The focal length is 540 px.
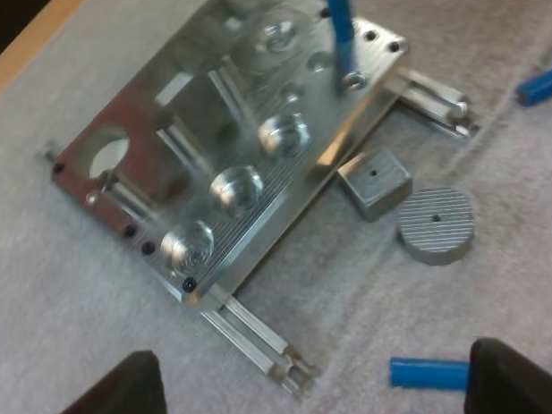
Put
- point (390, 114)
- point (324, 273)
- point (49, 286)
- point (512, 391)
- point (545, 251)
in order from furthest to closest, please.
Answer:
point (49, 286) > point (390, 114) > point (324, 273) > point (545, 251) > point (512, 391)

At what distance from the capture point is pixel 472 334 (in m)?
0.36

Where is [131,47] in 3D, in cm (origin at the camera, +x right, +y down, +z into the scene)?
(-14.8, -16.3, 56.9)

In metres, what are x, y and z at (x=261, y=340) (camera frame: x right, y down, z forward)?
(-0.010, 0.093, 0.377)

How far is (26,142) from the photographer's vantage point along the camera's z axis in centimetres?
55.7

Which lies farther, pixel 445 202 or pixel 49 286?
pixel 49 286

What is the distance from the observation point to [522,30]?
441mm

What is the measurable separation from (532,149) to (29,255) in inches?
16.86

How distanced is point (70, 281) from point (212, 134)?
0.596ft

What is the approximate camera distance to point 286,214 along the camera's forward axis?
1.292 ft

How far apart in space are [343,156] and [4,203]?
13.13 inches

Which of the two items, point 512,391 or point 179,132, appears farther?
point 179,132

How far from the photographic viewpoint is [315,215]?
1.402ft

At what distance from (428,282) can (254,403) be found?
5.86 inches

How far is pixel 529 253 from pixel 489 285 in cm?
3.5

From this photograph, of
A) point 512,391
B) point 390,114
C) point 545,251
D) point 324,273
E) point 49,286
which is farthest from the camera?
point 49,286

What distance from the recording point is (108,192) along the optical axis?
37.1 centimetres

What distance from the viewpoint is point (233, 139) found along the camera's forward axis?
16.11 inches

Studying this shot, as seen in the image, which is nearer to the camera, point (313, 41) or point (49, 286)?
point (313, 41)

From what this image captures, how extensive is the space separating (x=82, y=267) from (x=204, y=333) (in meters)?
0.13

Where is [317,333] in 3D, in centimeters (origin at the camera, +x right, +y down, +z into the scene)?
(2.9, 9.1, 38.7)

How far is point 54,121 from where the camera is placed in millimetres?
558

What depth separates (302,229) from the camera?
0.42 m
